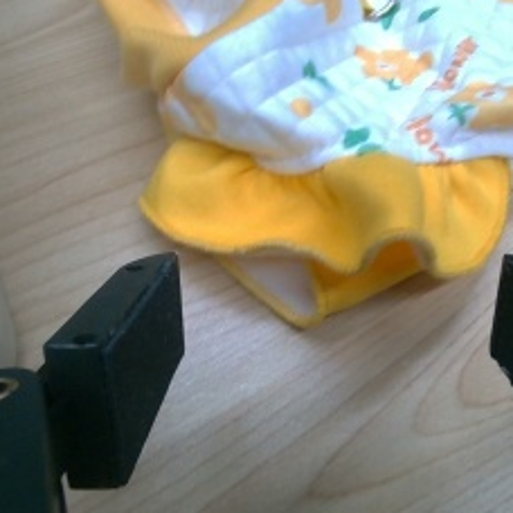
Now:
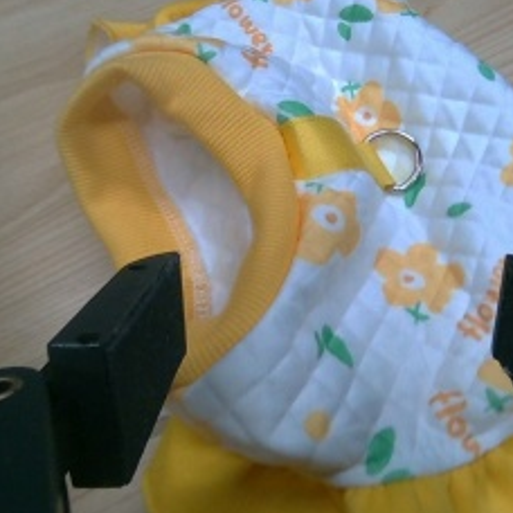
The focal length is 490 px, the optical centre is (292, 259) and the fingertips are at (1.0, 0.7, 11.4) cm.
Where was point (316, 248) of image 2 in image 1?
out of view
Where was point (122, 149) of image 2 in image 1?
out of view
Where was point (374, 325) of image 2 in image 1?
[354, 83]
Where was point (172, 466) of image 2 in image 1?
[167, 172]
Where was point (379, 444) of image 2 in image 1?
[355, 133]
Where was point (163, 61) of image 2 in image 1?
out of view
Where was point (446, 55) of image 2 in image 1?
out of view
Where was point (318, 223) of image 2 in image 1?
out of view
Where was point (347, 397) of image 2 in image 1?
[328, 103]
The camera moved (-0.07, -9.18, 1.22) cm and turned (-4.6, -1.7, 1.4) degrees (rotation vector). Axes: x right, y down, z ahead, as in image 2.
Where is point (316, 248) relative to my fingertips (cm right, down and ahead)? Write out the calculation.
Same point in image 1: out of view, so can't triangulate
Estimated depth ~ 13.2 cm
Right of the camera = (x - centre x) * depth / focal length = (316 - 292) * 13.2 / 490 = 0.6 cm
Down from the camera = (y - centre y) * depth / focal length = (248 - 259) * 13.2 / 490 = -0.3 cm
Offset = (right, down, depth) - fingertips = (0.6, -0.3, 13.2) - (1.0, 0.7, 11.4) = (-0.4, -1.0, 1.8) cm
Between the fingers? no
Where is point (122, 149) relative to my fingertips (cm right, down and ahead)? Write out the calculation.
Same point in image 1: out of view, so can't triangulate
Estimated depth ~ 16.4 cm
Right of the camera = (x - centre x) * depth / focal length = (122 - 292) * 16.4 / 490 = -5.7 cm
Down from the camera = (y - centre y) * depth / focal length = (149 - 259) * 16.4 / 490 = -3.7 cm
Offset = (right, down, depth) - fingertips = (-5.7, -3.7, 16.4) - (1.0, 0.7, 11.4) = (-6.7, -4.4, 5.0) cm
Between the fingers? no
